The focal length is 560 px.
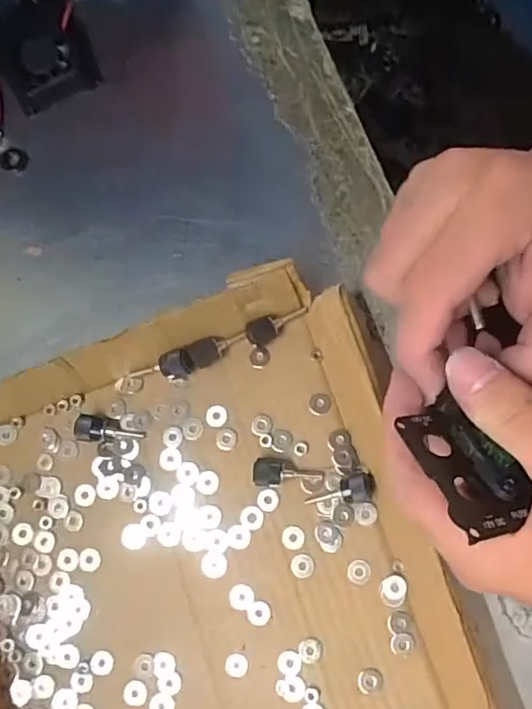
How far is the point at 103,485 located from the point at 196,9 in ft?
0.993

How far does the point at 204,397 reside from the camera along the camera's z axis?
1.042 ft

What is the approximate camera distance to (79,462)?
32.2cm

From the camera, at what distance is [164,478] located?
309 millimetres

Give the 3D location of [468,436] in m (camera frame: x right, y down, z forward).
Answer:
(0.073, 0.030, 0.194)

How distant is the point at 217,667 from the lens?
280 mm

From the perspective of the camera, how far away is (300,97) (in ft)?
1.182

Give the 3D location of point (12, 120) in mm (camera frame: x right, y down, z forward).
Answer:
(-159, -147, 387)

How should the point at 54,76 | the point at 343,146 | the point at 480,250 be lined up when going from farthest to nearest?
the point at 54,76, the point at 343,146, the point at 480,250

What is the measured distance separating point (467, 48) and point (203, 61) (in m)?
0.801

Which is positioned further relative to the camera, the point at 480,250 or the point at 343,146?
the point at 343,146

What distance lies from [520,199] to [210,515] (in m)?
0.214

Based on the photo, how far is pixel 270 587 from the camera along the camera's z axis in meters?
0.287

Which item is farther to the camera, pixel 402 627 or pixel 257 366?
pixel 257 366

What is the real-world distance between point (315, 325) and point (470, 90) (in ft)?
2.741

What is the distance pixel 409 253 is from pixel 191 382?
160 mm

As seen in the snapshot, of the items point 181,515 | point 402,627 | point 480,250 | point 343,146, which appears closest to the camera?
point 480,250

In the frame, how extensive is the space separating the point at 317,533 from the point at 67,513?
0.454 ft

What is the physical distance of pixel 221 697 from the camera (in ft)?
0.905

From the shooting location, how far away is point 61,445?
32.7cm

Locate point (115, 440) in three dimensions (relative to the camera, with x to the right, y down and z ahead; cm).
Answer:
(-8.3, 4.9, 32.0)

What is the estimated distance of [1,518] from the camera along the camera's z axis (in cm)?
31.9
